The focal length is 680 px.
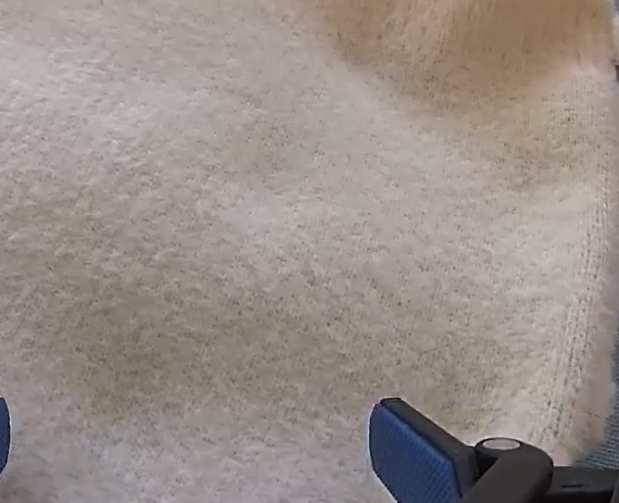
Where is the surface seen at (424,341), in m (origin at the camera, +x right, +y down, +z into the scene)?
(0.031, 0.024, 0.181)

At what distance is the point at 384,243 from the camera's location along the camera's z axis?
193 mm

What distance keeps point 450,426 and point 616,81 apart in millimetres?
154

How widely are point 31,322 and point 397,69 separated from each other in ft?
0.475

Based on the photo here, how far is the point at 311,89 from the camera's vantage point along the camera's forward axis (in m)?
0.221

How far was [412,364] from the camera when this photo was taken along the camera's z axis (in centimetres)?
17.9

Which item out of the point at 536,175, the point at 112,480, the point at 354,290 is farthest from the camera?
the point at 536,175

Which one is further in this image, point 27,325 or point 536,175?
point 536,175

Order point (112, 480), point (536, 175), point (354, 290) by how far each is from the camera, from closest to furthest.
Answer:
point (112, 480), point (354, 290), point (536, 175)

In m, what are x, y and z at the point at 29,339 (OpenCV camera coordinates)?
(-0.073, 0.023, 0.170)

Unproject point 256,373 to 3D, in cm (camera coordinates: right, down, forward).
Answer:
(-1.3, 3.1, 17.3)

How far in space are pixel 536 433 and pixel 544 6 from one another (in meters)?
0.148

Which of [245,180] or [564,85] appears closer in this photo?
[245,180]

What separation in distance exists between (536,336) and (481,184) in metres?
0.052

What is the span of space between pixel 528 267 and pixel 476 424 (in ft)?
0.166

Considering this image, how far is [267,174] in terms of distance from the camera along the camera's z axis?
19.8 centimetres

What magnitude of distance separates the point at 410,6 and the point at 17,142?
0.144m

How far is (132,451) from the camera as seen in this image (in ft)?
0.538

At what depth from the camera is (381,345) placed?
179mm

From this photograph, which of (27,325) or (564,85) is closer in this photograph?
(27,325)

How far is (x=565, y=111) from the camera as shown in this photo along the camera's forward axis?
22.1cm

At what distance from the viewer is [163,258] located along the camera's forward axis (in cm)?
18.0

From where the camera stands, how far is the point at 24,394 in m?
0.166
